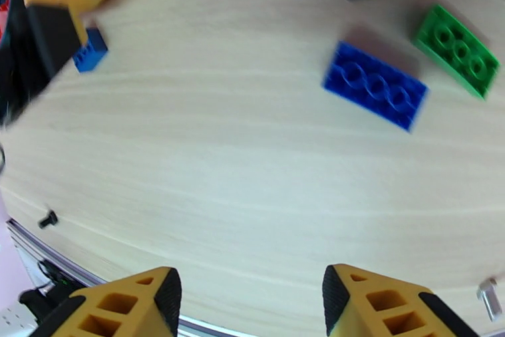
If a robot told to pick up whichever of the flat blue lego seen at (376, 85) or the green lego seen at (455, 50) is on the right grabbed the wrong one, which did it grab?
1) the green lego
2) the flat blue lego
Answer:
2
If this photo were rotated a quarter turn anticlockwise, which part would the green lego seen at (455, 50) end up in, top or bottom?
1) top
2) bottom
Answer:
1
